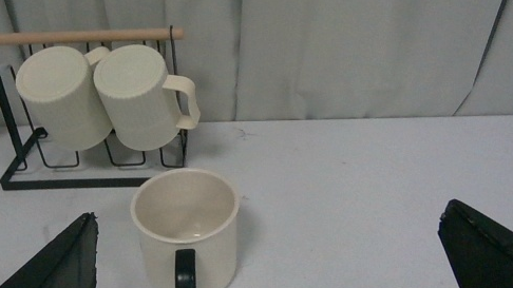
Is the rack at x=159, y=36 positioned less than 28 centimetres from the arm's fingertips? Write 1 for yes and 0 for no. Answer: 0
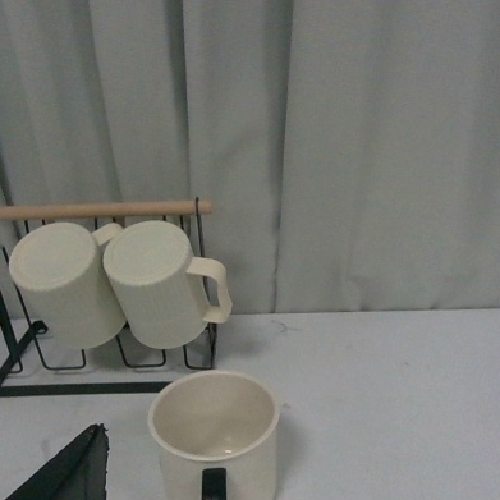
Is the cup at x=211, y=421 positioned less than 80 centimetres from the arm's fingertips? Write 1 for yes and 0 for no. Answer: 1
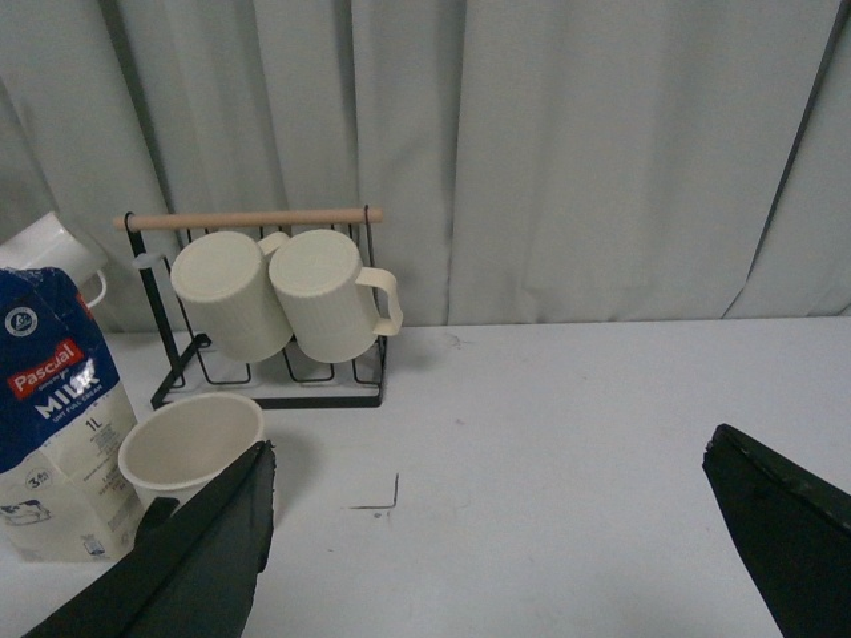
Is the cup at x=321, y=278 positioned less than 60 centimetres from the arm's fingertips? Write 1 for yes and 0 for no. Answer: 1
